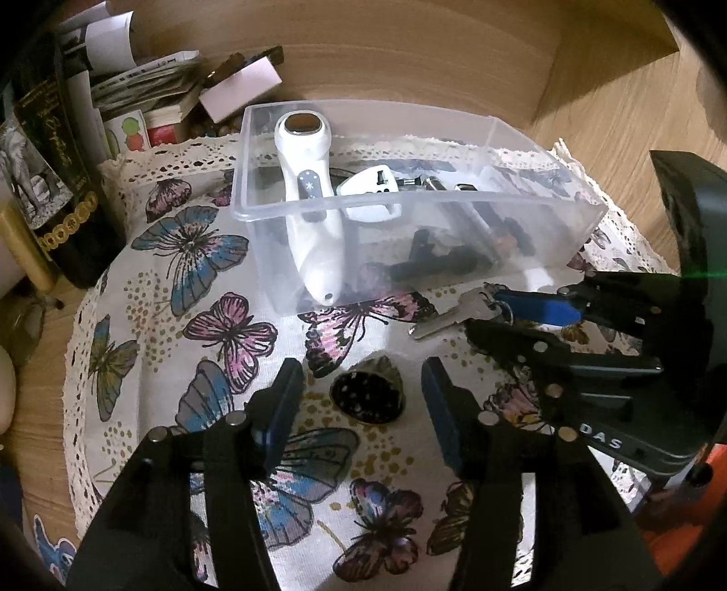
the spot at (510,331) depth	130 millimetres
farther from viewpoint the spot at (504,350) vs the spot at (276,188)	the spot at (276,188)
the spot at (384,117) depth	221 millimetres
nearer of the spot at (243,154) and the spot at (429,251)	the spot at (243,154)
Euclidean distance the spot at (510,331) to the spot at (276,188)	206 millimetres
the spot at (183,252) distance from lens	160 millimetres
